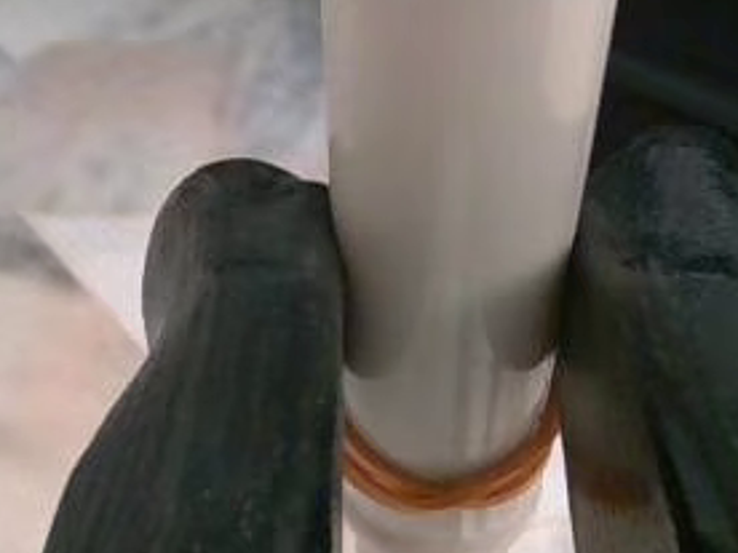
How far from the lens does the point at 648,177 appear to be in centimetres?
8.7

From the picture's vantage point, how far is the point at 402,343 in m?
0.093

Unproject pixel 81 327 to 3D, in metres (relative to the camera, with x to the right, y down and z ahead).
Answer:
(-0.280, 0.048, 1.072)

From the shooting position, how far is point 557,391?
0.332 feet

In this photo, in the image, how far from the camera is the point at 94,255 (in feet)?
3.716

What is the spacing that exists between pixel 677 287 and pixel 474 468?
0.035 metres

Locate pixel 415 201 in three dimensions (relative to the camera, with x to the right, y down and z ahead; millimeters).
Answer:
(3, -6, 81)

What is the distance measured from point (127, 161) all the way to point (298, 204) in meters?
1.176

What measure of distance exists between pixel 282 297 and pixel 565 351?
0.102ft

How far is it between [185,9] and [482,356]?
4.516 ft

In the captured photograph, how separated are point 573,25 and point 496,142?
1.0 cm

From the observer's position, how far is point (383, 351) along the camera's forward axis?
0.095 metres

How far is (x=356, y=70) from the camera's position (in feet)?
0.249

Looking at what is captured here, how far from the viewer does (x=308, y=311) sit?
72mm

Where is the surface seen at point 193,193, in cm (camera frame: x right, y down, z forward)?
(-1.4, -0.7, 8.8)

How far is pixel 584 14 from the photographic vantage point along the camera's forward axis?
0.233 feet

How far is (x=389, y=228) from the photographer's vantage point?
0.276 ft
